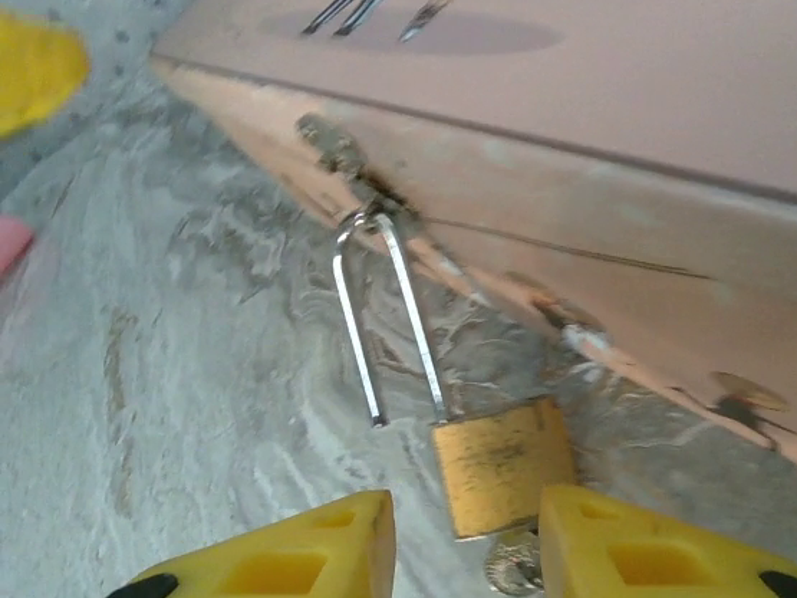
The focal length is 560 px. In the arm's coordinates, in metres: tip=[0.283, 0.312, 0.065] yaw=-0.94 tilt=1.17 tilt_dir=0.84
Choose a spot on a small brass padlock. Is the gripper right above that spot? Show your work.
Small brass padlock: at (500, 462)
Going straight down, the gripper lands at: (556, 571)
Error right in the picture ≈ -0.003 m
Error up in the picture ≈ 0.017 m
Picture right, in the arm's axes = (cos(yaw), sin(yaw)) = (cos(-0.94), sin(-0.94)) = (0.590, -0.808)
Picture up, in the arm's axes = (-sin(yaw), cos(yaw)) = (0.808, 0.590)
Move = error right × picture right + error up × picture up = -0.003 × (0.590, -0.808) + 0.017 × (0.808, 0.590) = (0.012, 0.012) m
Target = tip + move = (0.283, 0.312) + (0.012, 0.012) = (0.295, 0.324) m
Distance to move = √(0.012² + 0.012²) = 0.017 m
Lined up (within 0.02 m)? 0.017 < 0.02, so yes
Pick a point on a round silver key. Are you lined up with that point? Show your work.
Round silver key: at (513, 564)
Going straight down, the gripper lands at: (556, 571)
Error right in the picture ≈ -0.010 m
Error up in the picture ≈ 0.003 m
Picture right, in the arm's axes = (cos(yaw), sin(yaw)) = (cos(-0.94), sin(-0.94)) = (0.590, -0.808)
Picture up, in the arm's axes = (-sin(yaw), cos(yaw)) = (0.808, 0.590)
Move = error right × picture right + error up × picture up = -0.010 × (0.590, -0.808) + 0.003 × (0.808, 0.590) = (-0.003, 0.010) m
Target = tip + move = (0.283, 0.312) + (-0.003, 0.010) = (0.280, 0.322) m
Distance to move = √((-0.003)² + 0.010²) = 0.010 m
Lined up (within 0.02 m)? 0.010 < 0.02, so yes
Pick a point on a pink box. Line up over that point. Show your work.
Pink box: at (646, 86)
Going straight down, the gripper lands at: (556, 571)
Error right in the picture ≈ 0.044 m
Error up in the picture ≈ 0.033 m
Picture right, in the arm's axes = (cos(yaw), sin(yaw)) = (cos(-0.94), sin(-0.94)) = (0.590, -0.808)
Picture up, in the arm's axes = (-sin(yaw), cos(yaw)) = (0.808, 0.590)
Move = error right × picture right + error up × picture up = 0.044 × (0.590, -0.808) + 0.033 × (0.808, 0.590) = (0.053, -0.016) m
Target = tip + move = (0.283, 0.312) + (0.053, -0.016) = (0.336, 0.296) m
Distance to move = √(0.053² + (-0.016)²) = 0.055 m
Lined up before moving (within 0.02 m)? 0.055 ≥ 0.02, so no
